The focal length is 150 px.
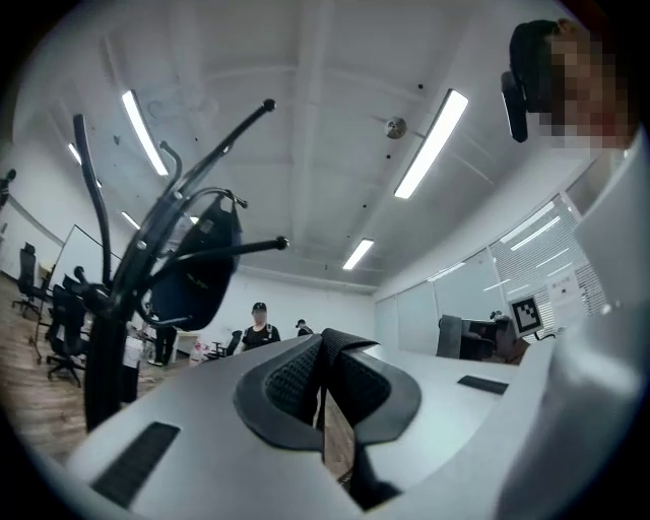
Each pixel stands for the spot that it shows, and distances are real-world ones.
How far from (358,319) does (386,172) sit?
3.761 metres

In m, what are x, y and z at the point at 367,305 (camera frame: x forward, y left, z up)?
(4.450, -1.343, -1.364)

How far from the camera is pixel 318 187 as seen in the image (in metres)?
2.697

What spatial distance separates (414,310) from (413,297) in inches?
10.68

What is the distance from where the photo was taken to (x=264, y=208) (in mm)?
3189

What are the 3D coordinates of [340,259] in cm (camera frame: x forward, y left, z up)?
(478.7, -56.2, 2.7)

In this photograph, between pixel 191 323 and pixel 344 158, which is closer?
pixel 191 323

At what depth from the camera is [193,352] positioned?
103.15 inches

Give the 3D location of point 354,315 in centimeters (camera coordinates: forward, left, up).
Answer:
(427.0, -93.5, -160.7)

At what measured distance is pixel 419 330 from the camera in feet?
7.918

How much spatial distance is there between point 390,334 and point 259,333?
298.3cm

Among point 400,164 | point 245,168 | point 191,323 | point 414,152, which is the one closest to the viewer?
point 191,323

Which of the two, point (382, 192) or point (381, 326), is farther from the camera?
point (381, 326)

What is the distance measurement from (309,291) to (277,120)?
13.020ft

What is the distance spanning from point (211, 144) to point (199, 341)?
14.527 ft

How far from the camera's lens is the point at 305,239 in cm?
408.9

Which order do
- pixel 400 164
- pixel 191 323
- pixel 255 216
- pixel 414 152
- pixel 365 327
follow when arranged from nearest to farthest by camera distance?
pixel 191 323 → pixel 414 152 → pixel 400 164 → pixel 255 216 → pixel 365 327

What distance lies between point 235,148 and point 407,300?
4.326 metres

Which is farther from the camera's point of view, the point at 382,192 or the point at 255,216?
the point at 255,216

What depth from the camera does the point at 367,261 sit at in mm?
4367

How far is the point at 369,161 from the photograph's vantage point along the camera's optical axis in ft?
7.023

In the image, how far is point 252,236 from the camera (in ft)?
13.251

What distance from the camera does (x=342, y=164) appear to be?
224.5 centimetres
